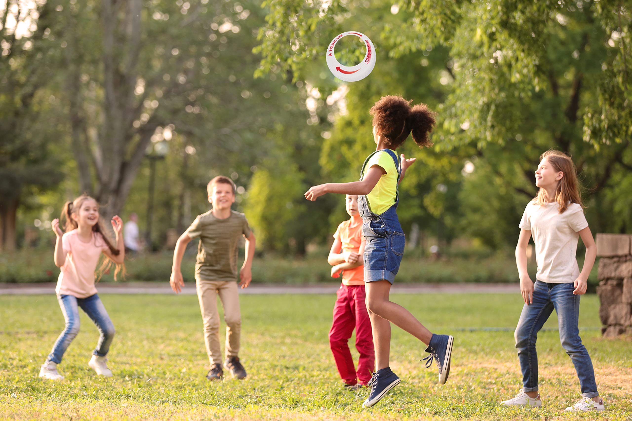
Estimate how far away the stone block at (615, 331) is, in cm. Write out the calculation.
Edge pixels: (601, 332), (626, 329)
Real size ≈ 34.1 cm
Apparent size = √((626 - 601)² + (332 - 329)²) = 25 px
Focal length ≈ 1240 px
Depth = focal length × real size / apparent size = 1240 × 34.1 / 25 = 1691.4 cm
